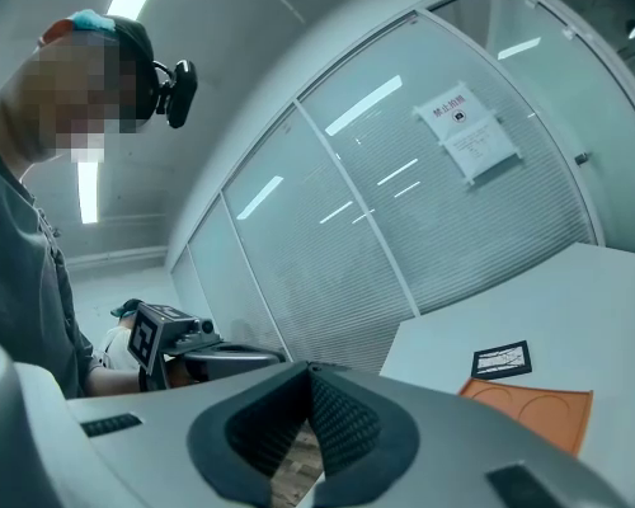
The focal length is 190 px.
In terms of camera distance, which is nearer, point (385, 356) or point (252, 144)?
point (385, 356)

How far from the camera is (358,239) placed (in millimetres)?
1105

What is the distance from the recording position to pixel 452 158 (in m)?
0.801

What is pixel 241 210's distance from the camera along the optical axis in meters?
1.624

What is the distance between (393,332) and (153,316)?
45.42 inches

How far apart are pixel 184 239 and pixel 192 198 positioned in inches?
24.22

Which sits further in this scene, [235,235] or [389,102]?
[235,235]

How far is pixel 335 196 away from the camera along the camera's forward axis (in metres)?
1.149

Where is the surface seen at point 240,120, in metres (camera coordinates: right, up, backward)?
(-0.713, 1.291, -1.552)

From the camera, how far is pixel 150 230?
2947mm

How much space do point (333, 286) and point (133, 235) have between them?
3850 millimetres

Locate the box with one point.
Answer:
(535, 409)

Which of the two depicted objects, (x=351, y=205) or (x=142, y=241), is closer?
(x=351, y=205)

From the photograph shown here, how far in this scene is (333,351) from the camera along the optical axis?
1287mm

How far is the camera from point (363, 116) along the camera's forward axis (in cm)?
99.8

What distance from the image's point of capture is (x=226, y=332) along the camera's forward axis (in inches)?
80.32

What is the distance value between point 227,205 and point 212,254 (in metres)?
0.626

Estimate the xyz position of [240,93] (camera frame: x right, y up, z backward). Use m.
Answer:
(-0.741, 1.623, -1.528)
